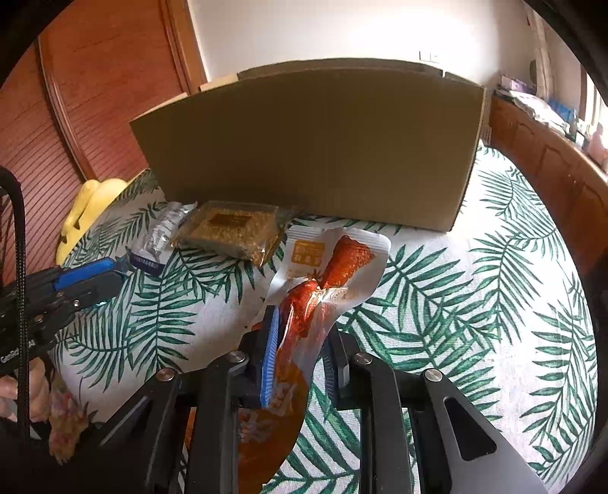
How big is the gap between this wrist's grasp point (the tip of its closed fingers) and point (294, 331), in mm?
23

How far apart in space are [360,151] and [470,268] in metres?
0.119

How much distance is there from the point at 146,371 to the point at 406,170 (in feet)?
0.749

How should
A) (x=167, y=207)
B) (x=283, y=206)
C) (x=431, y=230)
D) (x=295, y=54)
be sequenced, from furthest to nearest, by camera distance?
(x=295, y=54)
(x=167, y=207)
(x=283, y=206)
(x=431, y=230)

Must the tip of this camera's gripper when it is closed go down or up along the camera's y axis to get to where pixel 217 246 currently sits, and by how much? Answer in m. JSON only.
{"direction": "up", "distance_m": 0.041}

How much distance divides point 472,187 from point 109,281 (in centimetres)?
34.7

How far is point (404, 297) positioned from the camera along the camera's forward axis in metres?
0.139

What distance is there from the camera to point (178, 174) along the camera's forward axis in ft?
0.678

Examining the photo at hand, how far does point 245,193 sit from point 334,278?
124mm

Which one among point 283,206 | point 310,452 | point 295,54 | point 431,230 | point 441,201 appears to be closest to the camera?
point 310,452

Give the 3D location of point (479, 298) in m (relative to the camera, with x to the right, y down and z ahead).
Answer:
(0.126, 0.033, 0.124)

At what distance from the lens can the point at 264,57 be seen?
1.421 m

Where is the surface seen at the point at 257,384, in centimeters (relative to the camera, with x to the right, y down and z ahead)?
(-1.4, 4.4, 6.8)

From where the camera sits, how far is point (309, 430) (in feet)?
0.311

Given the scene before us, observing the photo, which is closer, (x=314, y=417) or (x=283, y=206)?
(x=314, y=417)

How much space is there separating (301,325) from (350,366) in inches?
1.45

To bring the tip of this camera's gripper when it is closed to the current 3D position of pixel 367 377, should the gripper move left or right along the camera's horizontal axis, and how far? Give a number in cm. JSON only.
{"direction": "right", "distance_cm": 2.2}

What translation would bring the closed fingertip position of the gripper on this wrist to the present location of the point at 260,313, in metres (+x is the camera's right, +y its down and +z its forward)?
(-0.025, 0.002, 0.014)

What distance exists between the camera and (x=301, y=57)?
1385 millimetres

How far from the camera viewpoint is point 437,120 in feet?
0.342

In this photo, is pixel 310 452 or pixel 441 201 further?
pixel 441 201

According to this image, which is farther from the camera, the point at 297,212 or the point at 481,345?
the point at 297,212

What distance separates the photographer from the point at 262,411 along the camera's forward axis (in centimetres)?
8.3

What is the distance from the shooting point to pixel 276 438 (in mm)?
79

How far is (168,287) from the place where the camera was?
0.173 meters

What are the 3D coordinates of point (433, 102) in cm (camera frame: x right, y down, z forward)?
(7.7, -8.5, 9.6)

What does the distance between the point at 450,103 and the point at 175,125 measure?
0.203 m
